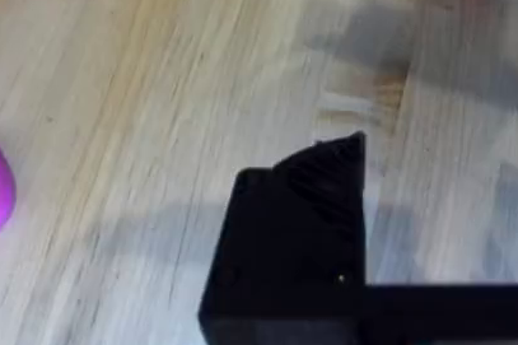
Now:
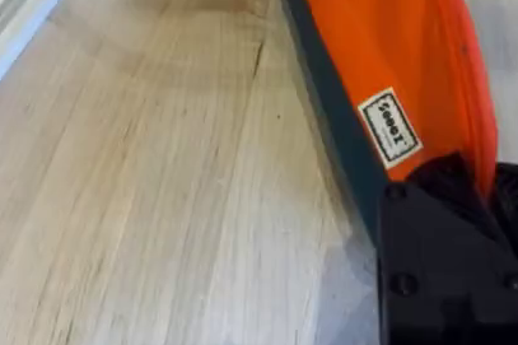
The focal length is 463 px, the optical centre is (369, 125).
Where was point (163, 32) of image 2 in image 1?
out of view
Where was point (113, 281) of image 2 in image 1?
out of view
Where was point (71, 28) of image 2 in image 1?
out of view
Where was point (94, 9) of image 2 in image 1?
out of view
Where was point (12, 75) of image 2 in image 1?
out of view
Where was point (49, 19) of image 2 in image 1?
out of view
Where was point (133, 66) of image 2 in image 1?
out of view
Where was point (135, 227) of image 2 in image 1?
out of view
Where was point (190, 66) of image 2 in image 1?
out of view
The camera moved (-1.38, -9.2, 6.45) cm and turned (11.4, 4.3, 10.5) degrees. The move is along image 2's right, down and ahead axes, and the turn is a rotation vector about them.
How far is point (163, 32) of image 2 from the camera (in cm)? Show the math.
In image 1: out of view, so can't triangulate
Depth by eye ≈ 28.2 cm
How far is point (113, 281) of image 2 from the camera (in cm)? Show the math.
In image 1: out of view, so can't triangulate
Depth by eye ≈ 21.4 cm
